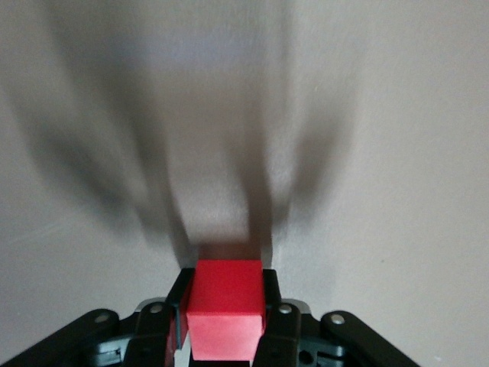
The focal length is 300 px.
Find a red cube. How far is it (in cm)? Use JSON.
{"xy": [226, 303], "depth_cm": 12.6}
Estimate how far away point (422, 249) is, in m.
0.161
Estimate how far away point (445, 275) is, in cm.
17.0
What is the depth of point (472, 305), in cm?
18.0
